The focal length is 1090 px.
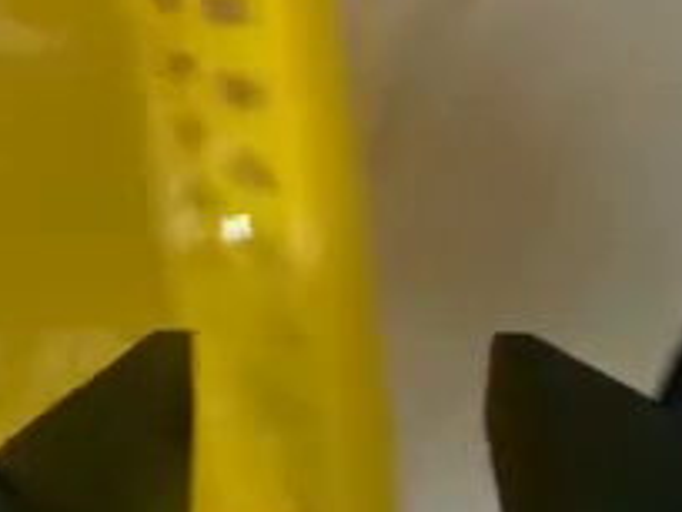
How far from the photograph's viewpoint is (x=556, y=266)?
0.15 meters

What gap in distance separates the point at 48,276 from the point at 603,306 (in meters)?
0.07

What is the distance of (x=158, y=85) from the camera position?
4.78 inches

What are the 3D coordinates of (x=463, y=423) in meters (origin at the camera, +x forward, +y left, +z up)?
(0.151, -0.016, -0.023)

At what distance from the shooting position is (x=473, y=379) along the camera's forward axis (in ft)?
0.49

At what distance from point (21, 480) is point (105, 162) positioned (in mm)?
59

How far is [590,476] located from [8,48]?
78 millimetres

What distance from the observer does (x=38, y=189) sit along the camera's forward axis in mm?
124

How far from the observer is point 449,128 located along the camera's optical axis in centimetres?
13.9

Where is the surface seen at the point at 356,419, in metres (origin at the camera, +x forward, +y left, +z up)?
(0.094, -0.001, -0.014)

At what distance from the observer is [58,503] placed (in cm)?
6.9

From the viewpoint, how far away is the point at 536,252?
0.14 meters

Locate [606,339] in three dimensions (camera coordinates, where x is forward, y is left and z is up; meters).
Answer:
(0.151, -0.036, -0.011)

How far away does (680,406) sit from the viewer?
0.508ft

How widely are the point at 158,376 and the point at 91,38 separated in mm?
47

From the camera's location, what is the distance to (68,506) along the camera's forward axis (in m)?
0.07

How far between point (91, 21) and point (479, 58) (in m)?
0.05
